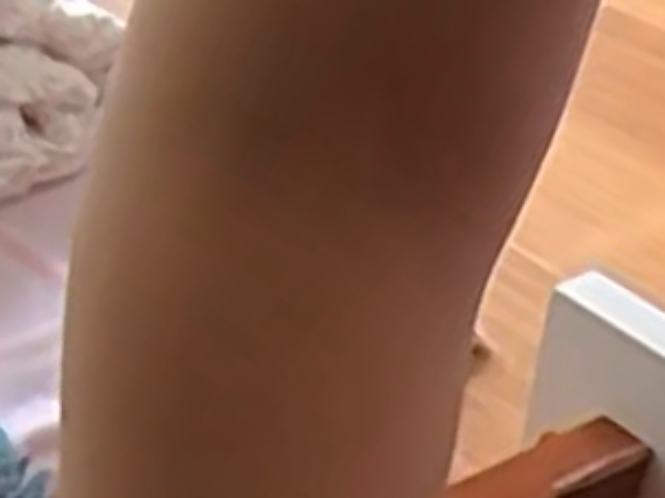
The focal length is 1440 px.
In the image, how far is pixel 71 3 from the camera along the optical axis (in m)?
0.878

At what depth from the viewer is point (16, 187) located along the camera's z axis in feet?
2.863

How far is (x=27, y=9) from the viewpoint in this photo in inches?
33.47

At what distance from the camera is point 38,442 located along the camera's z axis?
2.363 ft

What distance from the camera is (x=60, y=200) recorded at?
87.7 cm
